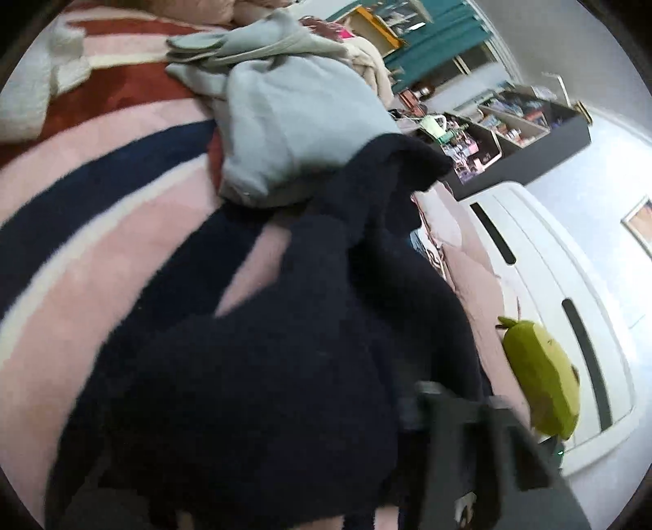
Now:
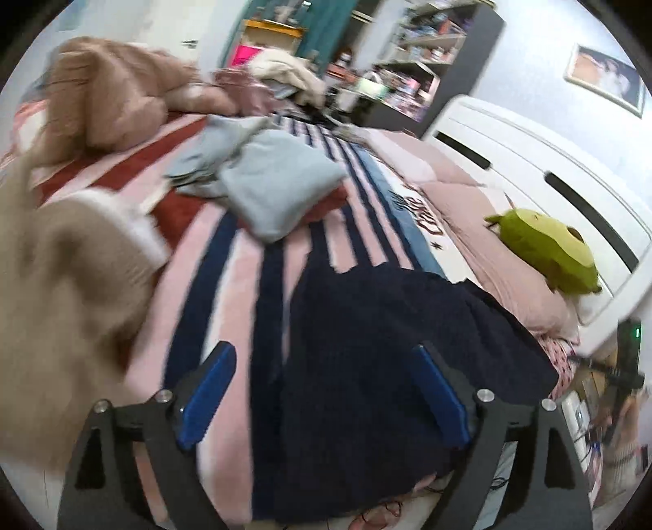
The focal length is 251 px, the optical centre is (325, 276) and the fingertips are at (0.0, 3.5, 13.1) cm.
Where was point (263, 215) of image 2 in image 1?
[258, 140]
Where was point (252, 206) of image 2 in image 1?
[250, 120]
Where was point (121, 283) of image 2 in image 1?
out of view
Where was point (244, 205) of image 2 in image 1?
[240, 115]
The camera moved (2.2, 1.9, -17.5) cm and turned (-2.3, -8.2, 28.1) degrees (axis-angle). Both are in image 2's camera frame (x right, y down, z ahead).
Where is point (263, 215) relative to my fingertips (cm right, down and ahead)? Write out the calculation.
Match in image 1: (258, 140)
Lens distortion: large, but it has little effect on this depth
Corrected for the turn = (258, 140) rotated by (2.3, 8.2, -28.1) degrees = (237, 172)
Disparity in y = 172 − 215 = -43 px
Pixels from centre = 172 − 276 = -104 px
Depth = (focal length × move down − pixels from centre × move ahead) ÷ disparity = (251 × 1.9 − (-104) × (-17.5)) ÷ (-43) = (476.9 − 1820) ÷ (-43) = -1343.1 ÷ (-43) = 31.2 cm
Right of the camera ≈ -8.0 cm
Down from the camera ≈ -8.0 cm
From the fingertips = (right, down, depth) − fingertips = (-8.0, -8.0, 31.2) − (0.0, 3.5, 13.1) = (-8.0, -11.5, 18.1) cm
If I closed now, would that point be between the fingertips? no
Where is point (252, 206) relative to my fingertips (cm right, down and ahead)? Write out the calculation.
Match in image 1: (250, 120)
Lens distortion: too large to triangulate
Estimated depth ≈ 31.7 cm
Right of the camera ≈ -9.8 cm
Down from the camera ≈ -9.4 cm
From the fingertips = (right, down, depth) − fingertips = (-9.8, -9.4, 31.7) − (0.0, 3.5, 13.1) = (-9.8, -12.9, 18.6) cm
If I closed now, would that point be between the fingertips? no
